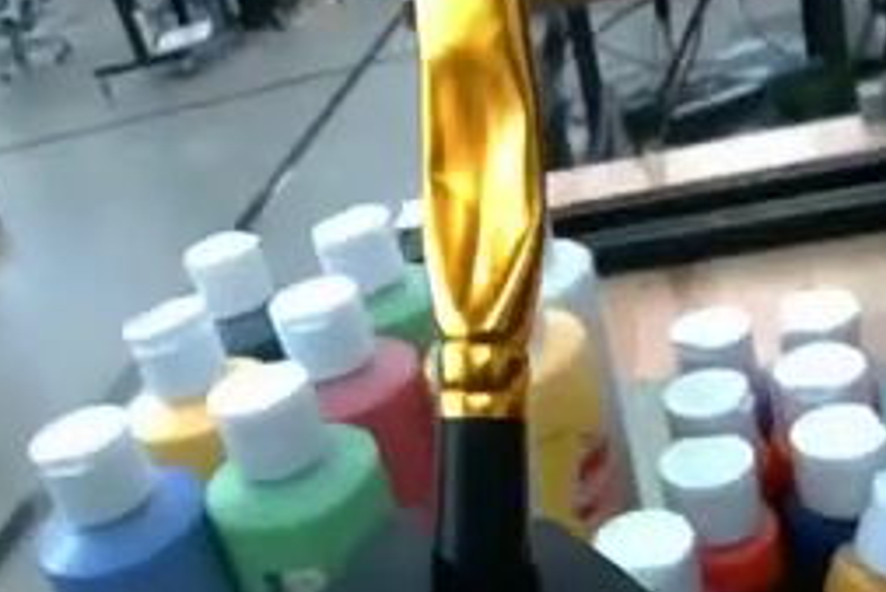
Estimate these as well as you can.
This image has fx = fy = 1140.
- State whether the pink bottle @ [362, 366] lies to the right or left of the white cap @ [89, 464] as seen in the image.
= right
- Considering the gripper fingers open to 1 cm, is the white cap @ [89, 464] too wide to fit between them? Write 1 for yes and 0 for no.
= 1
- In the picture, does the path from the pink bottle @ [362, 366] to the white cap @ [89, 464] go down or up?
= down
